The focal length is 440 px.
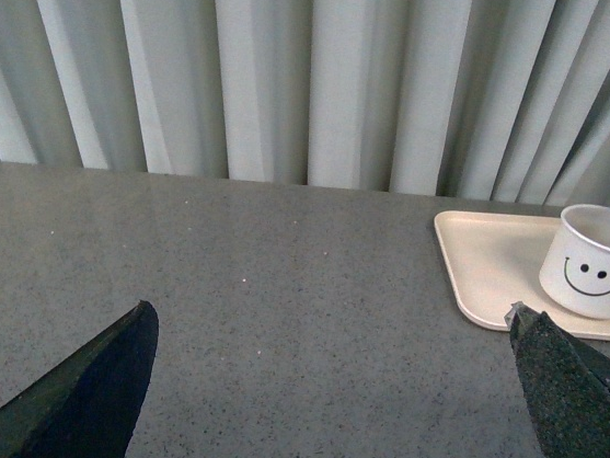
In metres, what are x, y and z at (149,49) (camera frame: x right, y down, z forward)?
(-0.210, -0.242, 0.580)

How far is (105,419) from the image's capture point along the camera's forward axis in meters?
0.077

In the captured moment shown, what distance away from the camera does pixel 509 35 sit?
54.5 cm

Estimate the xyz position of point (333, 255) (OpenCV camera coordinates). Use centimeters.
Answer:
(3.5, 3.3, 53.8)

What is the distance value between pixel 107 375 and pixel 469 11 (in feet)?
1.923

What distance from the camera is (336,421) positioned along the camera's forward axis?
342 mm

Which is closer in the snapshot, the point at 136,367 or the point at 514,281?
the point at 136,367

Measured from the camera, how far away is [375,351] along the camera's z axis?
16.01 inches

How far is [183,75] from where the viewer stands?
0.624 metres

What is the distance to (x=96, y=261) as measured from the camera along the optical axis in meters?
0.512

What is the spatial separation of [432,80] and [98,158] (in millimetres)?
537

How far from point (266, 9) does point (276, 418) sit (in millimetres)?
483

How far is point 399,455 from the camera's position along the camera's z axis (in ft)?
1.050

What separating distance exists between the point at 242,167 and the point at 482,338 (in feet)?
1.435

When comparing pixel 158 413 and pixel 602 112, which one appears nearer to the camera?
pixel 158 413

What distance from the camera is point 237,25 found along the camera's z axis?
56.0 centimetres

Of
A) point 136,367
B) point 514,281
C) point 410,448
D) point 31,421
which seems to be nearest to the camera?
point 31,421

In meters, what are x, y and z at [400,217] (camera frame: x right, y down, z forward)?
(0.136, -0.016, 0.629)

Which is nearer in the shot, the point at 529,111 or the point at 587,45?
the point at 587,45

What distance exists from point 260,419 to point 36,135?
2.111ft

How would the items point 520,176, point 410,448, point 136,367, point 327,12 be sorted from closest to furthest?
point 136,367 → point 410,448 → point 327,12 → point 520,176

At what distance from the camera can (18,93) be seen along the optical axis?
0.667 m

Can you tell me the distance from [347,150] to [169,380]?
0.425 metres
